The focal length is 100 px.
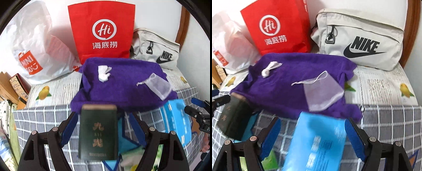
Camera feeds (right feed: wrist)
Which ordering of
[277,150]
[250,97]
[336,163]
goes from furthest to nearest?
[250,97], [277,150], [336,163]

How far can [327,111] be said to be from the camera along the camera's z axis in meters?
0.207

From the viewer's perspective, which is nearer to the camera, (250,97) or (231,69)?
(250,97)

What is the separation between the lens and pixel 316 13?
338 millimetres

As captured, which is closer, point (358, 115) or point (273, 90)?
point (358, 115)

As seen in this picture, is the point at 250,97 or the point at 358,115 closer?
the point at 358,115

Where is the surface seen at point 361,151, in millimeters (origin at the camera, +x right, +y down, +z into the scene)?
(37, 52, 61)

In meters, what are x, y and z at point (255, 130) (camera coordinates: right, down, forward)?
(-0.164, 0.117, 0.203)

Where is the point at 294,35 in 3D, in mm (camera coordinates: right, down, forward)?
(-74, -176, 303)

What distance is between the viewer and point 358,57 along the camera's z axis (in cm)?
28.8

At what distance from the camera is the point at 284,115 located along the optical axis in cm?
21.4

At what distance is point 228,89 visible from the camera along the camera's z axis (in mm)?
323

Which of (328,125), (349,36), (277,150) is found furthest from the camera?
(349,36)

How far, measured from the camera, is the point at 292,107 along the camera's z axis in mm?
233

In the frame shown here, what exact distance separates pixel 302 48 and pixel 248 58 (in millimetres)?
256

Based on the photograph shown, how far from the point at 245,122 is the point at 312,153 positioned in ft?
0.702

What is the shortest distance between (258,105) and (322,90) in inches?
6.96

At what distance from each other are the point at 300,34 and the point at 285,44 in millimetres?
73

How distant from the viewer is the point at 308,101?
0.235 metres

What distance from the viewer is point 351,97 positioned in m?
0.245

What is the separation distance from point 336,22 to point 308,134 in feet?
1.014

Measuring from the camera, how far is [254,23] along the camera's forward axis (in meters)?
0.258

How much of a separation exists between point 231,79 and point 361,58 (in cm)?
59.4
